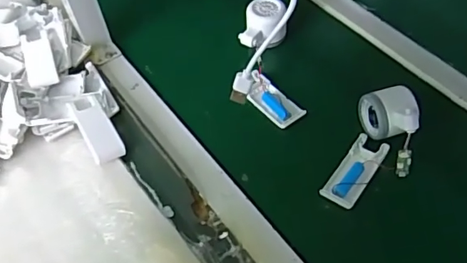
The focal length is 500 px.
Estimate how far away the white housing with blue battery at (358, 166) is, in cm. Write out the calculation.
Edges: (385, 142), (342, 207)
Actual size ≈ 9.3 cm
Size in the image = √((385 - 342)² + (207 - 142)²) = 78 px
Distance = focal length · actual size / size in the image = 500 · 9.3 / 78 = 59.6 cm
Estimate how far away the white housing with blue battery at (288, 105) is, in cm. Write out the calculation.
Edges: (251, 72), (303, 116)
Actual size ≈ 9.3 cm
Size in the image = √((303 - 251)² + (116 - 72)²) = 68 px
Distance = focal length · actual size / size in the image = 500 · 9.3 / 68 = 68.4 cm
